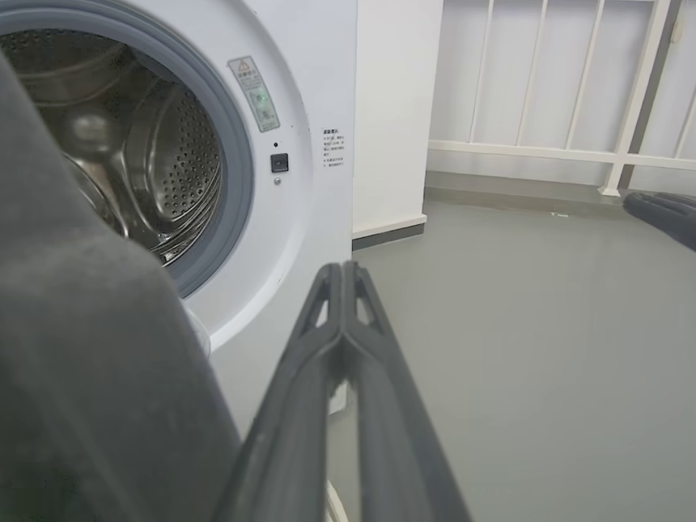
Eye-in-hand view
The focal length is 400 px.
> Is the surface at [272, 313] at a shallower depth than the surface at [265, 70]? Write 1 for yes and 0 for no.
0
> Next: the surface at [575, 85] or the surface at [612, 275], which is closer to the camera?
the surface at [612, 275]
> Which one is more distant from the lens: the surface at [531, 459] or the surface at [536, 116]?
the surface at [536, 116]
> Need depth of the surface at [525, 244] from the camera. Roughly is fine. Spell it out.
one hundred forty-one centimetres
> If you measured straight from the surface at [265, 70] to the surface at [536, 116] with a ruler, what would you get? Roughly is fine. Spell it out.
one hundred thirty-two centimetres
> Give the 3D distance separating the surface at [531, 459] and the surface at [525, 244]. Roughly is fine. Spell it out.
ninety centimetres
